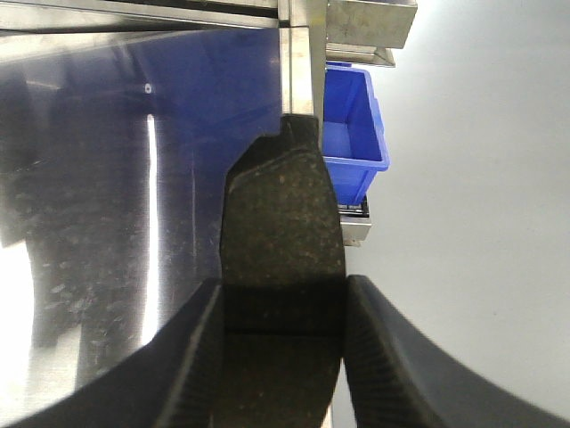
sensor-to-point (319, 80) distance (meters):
0.6
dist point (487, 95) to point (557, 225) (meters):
0.6
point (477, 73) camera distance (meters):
1.9
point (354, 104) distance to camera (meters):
1.4
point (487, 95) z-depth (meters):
1.8
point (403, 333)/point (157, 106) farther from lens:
point (157, 106)
